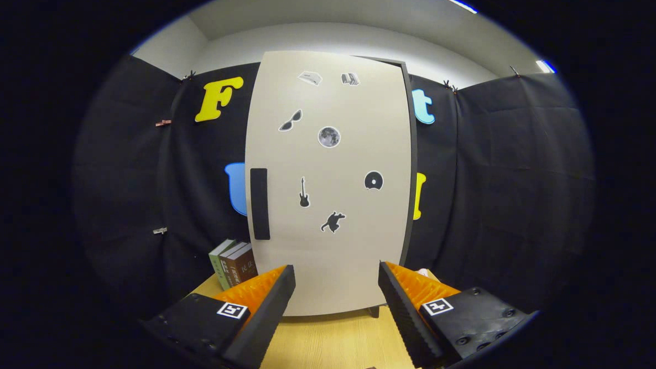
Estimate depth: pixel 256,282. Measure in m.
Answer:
about 0.106 m
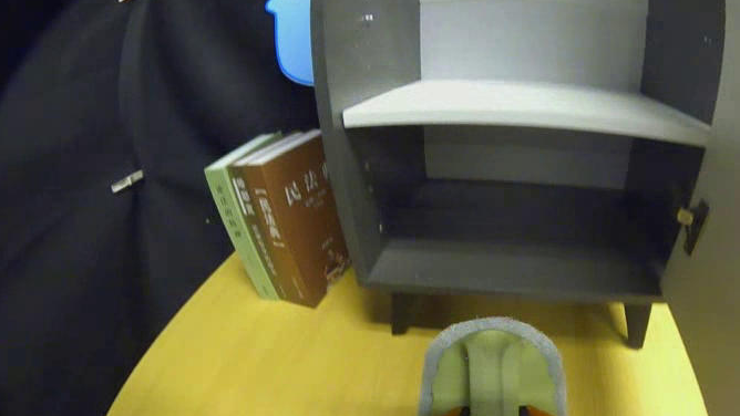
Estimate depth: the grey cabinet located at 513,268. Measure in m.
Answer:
about 0.362 m
